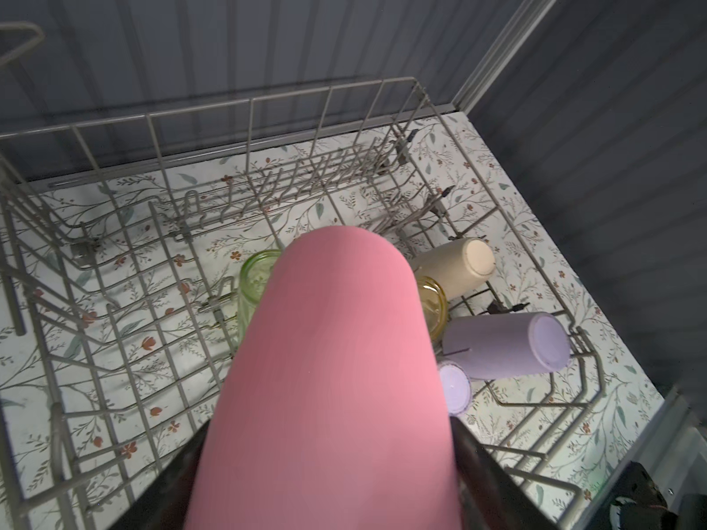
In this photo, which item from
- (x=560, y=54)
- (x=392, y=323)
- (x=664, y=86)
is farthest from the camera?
(x=560, y=54)

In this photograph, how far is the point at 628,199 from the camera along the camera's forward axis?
607 mm

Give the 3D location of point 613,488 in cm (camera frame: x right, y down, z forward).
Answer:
(40.9, 33.1, 50.4)

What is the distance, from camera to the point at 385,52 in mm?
532

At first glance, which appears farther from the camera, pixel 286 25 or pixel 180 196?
pixel 180 196

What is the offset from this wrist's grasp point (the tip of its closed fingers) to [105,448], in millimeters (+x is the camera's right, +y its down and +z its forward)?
(-245, 124, 189)

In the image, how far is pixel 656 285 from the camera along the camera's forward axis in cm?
61.2

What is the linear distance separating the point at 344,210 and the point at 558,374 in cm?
46.6

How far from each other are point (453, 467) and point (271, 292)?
6.9cm

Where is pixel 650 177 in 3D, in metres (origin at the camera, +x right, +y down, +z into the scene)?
(0.524, -0.145, 0.572)

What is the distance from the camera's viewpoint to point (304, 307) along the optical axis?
0.086 m

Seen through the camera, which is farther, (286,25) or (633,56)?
(633,56)

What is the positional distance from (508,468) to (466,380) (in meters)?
0.094

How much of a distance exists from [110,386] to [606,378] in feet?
2.624

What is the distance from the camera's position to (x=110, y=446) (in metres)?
0.298

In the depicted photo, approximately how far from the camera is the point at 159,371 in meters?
0.339

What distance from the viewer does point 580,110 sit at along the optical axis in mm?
620

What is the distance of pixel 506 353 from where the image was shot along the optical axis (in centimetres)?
35.7

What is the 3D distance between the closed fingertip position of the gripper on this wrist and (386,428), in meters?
0.036

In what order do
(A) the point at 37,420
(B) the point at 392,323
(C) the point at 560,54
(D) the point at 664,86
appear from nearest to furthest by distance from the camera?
1. (B) the point at 392,323
2. (A) the point at 37,420
3. (D) the point at 664,86
4. (C) the point at 560,54

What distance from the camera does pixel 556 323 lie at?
0.357 metres

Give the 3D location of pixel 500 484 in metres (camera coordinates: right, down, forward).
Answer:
(0.034, 0.048, 0.073)

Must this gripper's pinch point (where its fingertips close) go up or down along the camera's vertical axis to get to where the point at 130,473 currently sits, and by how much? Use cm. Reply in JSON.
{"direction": "down", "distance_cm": 15.6}

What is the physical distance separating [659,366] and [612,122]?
18.25 inches

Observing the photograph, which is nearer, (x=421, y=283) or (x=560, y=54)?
(x=421, y=283)

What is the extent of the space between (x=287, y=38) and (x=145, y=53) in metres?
0.184

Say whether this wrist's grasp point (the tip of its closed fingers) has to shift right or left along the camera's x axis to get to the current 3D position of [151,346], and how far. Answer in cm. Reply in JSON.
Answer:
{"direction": "left", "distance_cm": 24.0}
